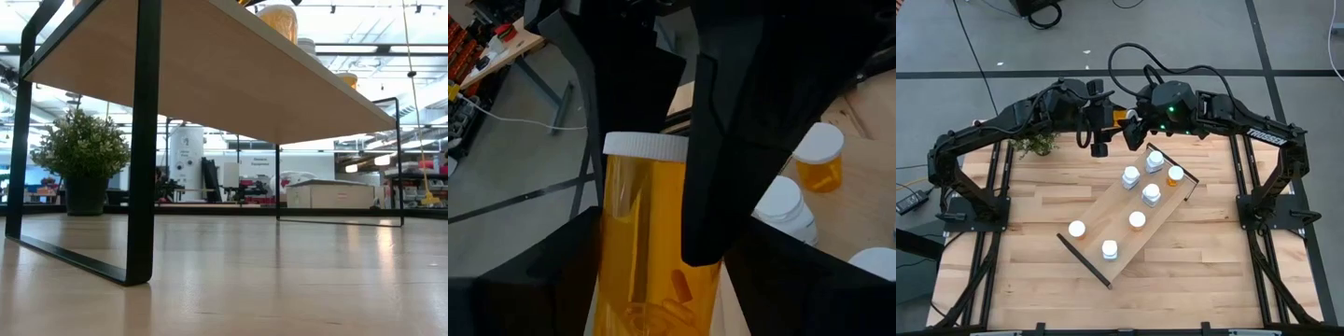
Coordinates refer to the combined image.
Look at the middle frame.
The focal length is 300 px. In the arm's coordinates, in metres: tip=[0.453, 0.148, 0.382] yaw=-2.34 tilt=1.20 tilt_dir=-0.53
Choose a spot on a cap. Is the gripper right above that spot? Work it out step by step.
Cap: pixel (640, 145)
Spot straight below the gripper: (665, 223)
Error right in the image ≈ 0.012 m, ignoring height (the point only appears left of the landing spot because of the viewpoint)
Error up in the image ≈ 0.001 m
Image right, in the arm's axes = (cos(yaw), sin(yaw)) = (cos(-2.34), sin(-2.34)) = (-0.696, -0.718)
Image up, in the arm's axes = (-sin(yaw), cos(yaw)) = (0.718, -0.696)
Move = error right × image right + error up × image up = 0.012 × (-0.696, -0.718) + 0.001 × (0.718, -0.696) = (-0.008, -0.009) m
Target = tip + move = (0.453, 0.148) + (-0.008, -0.009) = (0.445, 0.139) m
Distance to move = √((-0.008)² + (-0.009)²) = 0.012 m
Lined up (within 0.02 m)? 0.012 < 0.02, so yes
